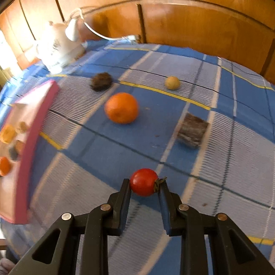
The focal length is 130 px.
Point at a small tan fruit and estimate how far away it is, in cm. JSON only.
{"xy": [172, 82], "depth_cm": 18.3}
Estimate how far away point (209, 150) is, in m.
0.143
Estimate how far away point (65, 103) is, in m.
0.203
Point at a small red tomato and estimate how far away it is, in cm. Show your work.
Pixel: (143, 182)
Edges: (129, 178), (154, 184)
Size in the image = sqrt((154 - 129)**2 + (184 - 178)**2) = 26 px
Physical size ~ 2.2 cm
Distance from the camera = focal length * physical size / size in the image = 130 * 2.2 / 26 = 11.0 cm
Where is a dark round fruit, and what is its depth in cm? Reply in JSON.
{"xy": [101, 80], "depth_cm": 19.4}
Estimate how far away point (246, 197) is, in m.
0.111
